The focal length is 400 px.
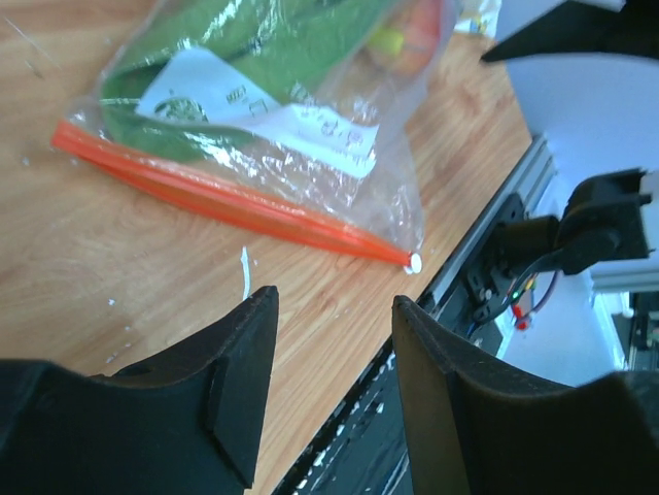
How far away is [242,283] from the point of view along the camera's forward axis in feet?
0.772

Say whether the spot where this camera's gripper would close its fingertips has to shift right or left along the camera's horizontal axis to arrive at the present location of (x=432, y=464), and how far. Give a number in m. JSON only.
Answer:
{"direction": "right", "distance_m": 0.021}

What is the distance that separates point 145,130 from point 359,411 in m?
0.223

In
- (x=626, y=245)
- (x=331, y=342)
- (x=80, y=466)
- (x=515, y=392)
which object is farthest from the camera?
(x=626, y=245)

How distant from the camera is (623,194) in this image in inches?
14.08

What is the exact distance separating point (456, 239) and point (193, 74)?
11.93 inches

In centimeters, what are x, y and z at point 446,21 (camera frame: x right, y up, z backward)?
(8.9, 18.5, -32.0)

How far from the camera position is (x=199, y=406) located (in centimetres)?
6.6

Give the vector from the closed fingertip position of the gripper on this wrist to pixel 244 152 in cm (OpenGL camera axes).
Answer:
(-4.5, 6.9, -5.4)

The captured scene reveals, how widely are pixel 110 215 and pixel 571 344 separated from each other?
0.647 meters

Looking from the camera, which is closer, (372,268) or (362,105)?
(362,105)

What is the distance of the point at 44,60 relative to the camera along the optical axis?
181 millimetres

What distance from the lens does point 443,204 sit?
40.6 centimetres

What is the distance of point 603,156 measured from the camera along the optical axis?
64.6cm

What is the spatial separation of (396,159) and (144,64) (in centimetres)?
22.9

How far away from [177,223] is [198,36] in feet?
0.303

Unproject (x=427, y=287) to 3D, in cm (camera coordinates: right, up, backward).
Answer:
(8.5, -3.3, -37.0)

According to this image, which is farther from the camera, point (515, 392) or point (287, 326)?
point (287, 326)

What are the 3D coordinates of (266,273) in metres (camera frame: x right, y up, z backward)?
(-0.043, -0.014, -0.247)

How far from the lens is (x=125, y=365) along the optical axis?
0.186 meters

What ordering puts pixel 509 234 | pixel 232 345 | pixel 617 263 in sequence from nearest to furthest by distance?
1. pixel 232 345
2. pixel 509 234
3. pixel 617 263

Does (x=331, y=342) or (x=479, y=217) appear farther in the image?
(x=479, y=217)

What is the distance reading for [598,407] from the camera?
0.122 ft

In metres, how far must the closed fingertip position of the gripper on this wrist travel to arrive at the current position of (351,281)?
0.149

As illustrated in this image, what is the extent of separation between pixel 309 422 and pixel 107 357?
0.128 meters

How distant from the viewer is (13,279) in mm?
162

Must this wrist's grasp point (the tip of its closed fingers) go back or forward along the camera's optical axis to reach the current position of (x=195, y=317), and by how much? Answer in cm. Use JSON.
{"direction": "forward", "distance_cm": 6.3}
